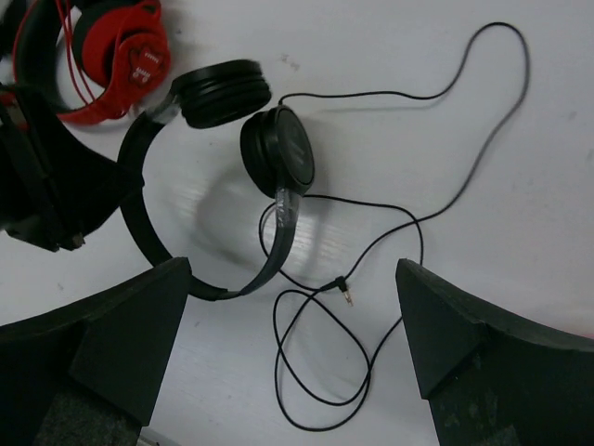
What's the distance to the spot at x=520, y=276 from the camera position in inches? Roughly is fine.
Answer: 12 inches
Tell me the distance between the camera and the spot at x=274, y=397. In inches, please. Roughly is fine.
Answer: 13 inches
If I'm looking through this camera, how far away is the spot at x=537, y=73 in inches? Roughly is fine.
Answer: 13 inches
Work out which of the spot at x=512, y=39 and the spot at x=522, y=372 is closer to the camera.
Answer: The spot at x=522, y=372
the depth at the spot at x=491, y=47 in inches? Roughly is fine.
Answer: 13 inches
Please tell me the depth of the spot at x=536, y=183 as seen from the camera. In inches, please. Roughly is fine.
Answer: 12 inches
